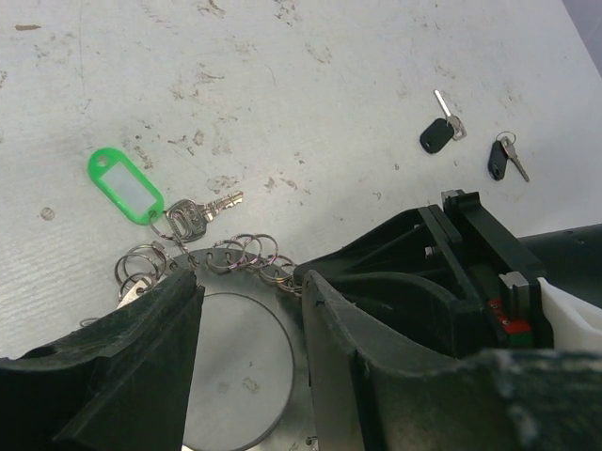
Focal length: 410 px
Suppose someone pokes the plain silver key seen at (453, 121) so it slides left in the picture; does it go toward the centre or away from the centre of the frame?
toward the centre
If the green tag seen at (133, 193) tows the plain silver key seen at (453, 121) behind it, which way is the pair heading in the image, left or right?
left
In the OpenGL convention, where the camera looks down the negative z axis, which object has a z value nearer to zero, the plain silver key seen at (453, 121) or the green tag seen at (133, 193)?
the green tag
Using a depth slice that isolates whichever of the plain silver key seen at (453, 121) and the green tag seen at (133, 193) is nearer, would the slice contain the green tag seen at (133, 193)?
yes
Should the camera pan right to bring the green tag seen at (133, 193) to the centre of the shot?
no
